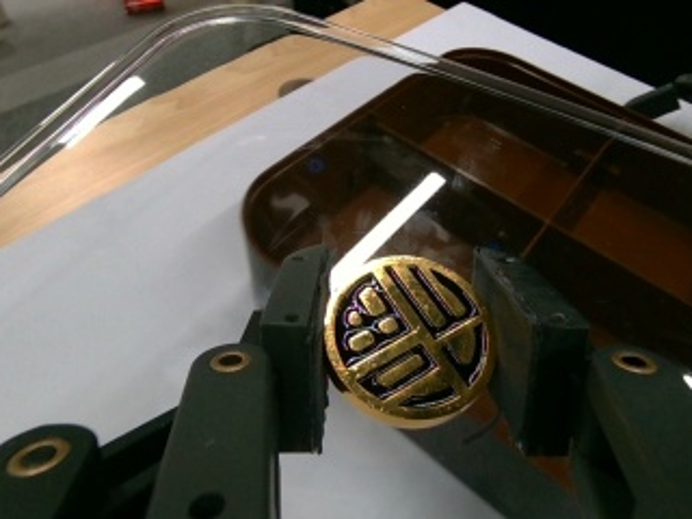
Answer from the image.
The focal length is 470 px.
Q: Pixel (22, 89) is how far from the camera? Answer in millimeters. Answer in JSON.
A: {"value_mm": 1528}
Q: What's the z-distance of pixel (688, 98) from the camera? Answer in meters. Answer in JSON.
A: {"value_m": 0.373}
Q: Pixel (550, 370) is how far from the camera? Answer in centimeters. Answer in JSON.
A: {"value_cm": 7.6}
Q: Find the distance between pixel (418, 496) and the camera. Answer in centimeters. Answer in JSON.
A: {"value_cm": 21.4}
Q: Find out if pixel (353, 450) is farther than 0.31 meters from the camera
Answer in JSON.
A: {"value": false}
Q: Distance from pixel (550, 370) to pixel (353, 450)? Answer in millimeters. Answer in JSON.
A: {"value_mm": 168}
